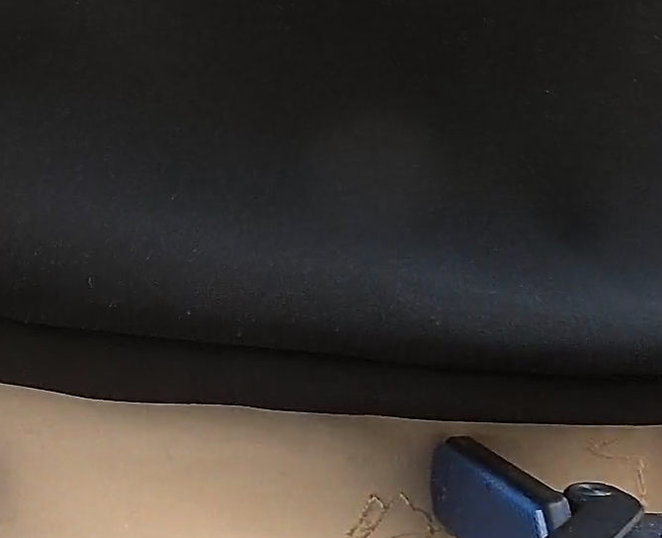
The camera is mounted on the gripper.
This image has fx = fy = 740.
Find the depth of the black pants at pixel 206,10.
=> 13.7 centimetres
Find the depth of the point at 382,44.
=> 14.1 centimetres
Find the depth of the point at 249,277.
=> 12.7 centimetres
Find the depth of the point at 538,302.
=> 13.4 centimetres
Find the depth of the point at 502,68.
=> 14.4 centimetres
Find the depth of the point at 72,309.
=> 12.4 centimetres
